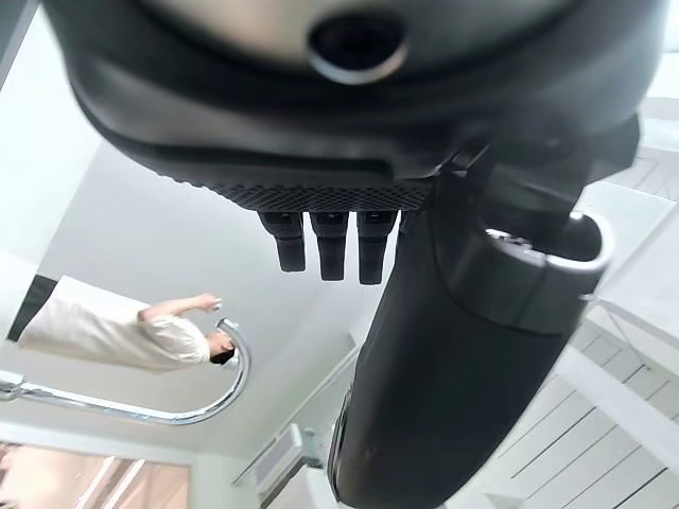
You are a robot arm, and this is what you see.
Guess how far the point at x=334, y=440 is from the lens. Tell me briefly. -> Roughly 10.7cm.
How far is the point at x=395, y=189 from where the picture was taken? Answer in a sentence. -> The camera is 7.0cm from the point at x=395, y=189.
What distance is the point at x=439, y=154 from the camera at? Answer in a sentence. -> It's about 5.2cm away.
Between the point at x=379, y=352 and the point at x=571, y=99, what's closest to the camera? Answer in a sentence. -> That would be the point at x=571, y=99.
